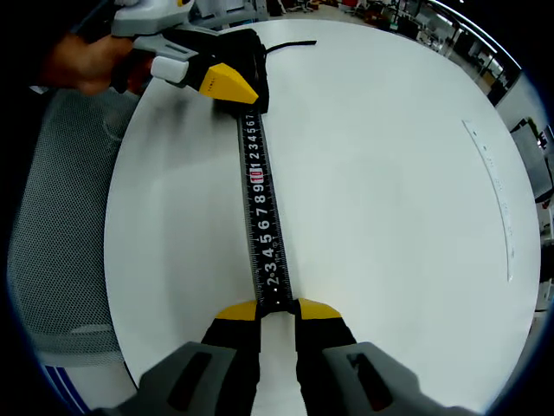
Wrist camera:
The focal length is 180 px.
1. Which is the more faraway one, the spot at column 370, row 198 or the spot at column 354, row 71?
spot at column 354, row 71
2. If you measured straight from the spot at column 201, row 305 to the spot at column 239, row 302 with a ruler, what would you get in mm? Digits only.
33
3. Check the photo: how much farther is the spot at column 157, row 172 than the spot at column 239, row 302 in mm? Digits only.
36
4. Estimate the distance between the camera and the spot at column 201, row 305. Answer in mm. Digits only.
125
